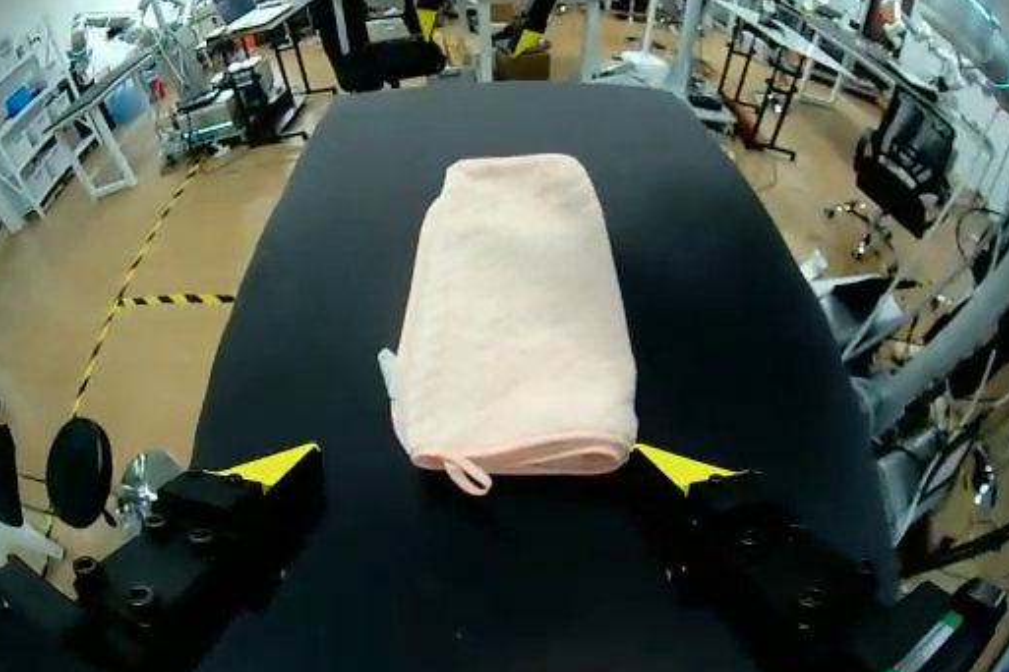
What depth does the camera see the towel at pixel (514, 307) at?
~34.2 cm.
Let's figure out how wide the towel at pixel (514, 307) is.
~19.4 cm.
